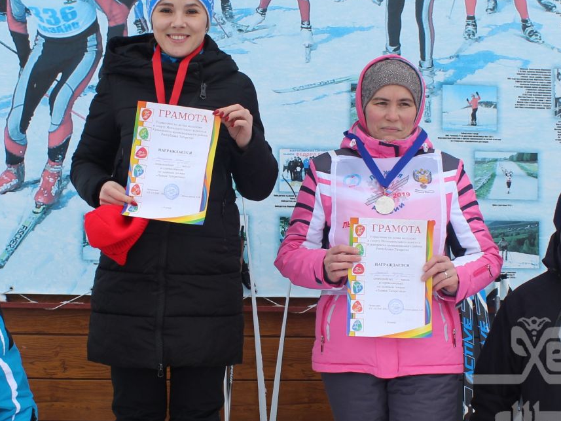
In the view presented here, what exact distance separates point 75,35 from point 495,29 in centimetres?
181

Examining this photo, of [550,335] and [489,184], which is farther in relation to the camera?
[489,184]

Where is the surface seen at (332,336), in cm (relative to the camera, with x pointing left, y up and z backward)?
(-16, -38, -244)

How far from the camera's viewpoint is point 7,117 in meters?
3.30

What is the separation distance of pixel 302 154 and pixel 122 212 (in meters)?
1.38

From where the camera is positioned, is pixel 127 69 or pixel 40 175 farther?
pixel 40 175

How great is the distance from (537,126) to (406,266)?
151 centimetres

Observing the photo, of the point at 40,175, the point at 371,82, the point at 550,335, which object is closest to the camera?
the point at 550,335

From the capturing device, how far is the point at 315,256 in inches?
95.9

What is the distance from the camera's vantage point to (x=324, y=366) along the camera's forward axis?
2432 millimetres

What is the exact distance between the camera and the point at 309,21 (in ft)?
11.3

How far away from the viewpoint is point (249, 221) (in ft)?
11.0

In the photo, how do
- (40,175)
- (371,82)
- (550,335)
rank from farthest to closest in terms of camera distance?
1. (40,175)
2. (371,82)
3. (550,335)

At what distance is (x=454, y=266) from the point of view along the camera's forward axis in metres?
2.36

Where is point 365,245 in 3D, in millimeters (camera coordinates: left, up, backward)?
(-249, -104, -2350)

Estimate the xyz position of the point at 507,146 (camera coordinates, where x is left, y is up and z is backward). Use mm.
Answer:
(-988, 278, -3525)

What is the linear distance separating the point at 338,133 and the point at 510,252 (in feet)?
2.99

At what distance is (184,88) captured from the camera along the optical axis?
2328 millimetres

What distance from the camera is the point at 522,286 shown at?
2.25 m

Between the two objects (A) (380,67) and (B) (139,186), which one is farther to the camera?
(A) (380,67)

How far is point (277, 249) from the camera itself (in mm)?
3431

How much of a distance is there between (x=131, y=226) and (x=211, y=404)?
556mm

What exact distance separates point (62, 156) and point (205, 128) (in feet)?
4.26
